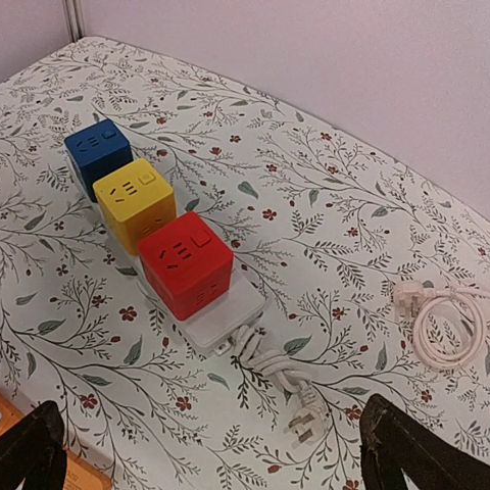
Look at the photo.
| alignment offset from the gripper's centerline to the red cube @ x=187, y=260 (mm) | left 16; down 39 |
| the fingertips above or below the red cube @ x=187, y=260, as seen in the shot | below |
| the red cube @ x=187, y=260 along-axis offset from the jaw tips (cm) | 17.9 |
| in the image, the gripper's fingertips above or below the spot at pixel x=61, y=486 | above |
